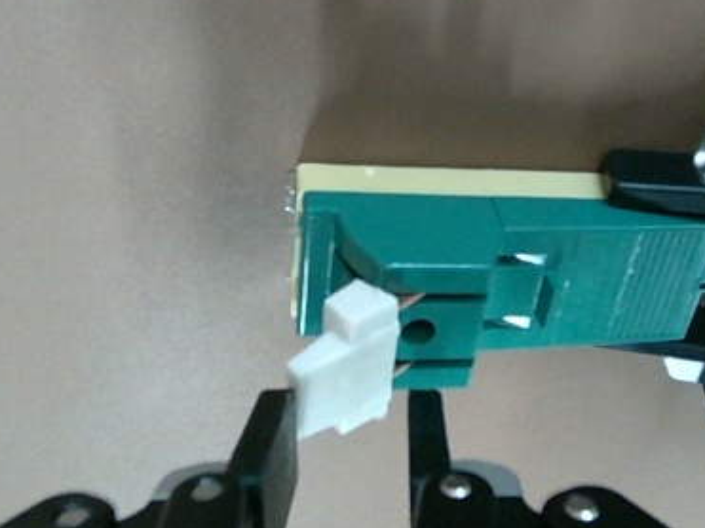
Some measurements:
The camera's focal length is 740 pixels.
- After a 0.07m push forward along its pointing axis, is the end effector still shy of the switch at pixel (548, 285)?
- nope
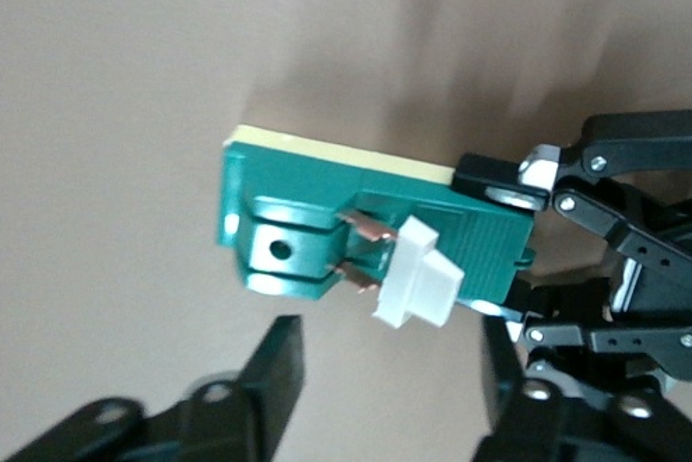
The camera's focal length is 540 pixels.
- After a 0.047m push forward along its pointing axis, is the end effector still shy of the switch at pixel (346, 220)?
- nope
